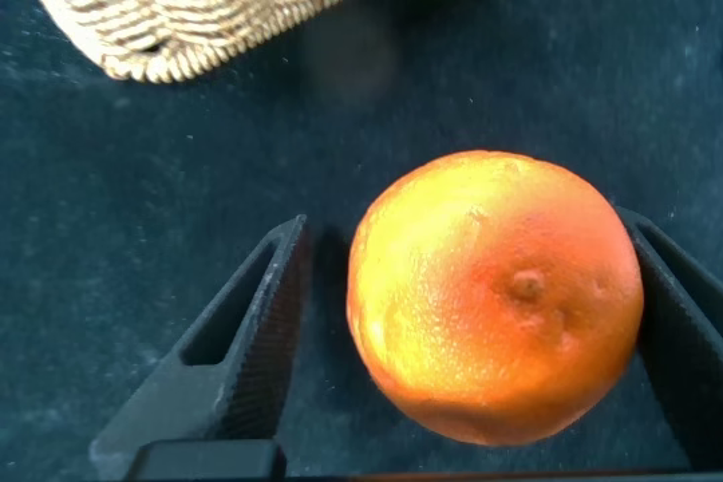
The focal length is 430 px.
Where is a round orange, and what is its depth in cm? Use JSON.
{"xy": [496, 283], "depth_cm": 7.9}
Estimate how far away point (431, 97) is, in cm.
15.0
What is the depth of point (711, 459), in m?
0.08
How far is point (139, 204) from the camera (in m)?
0.13
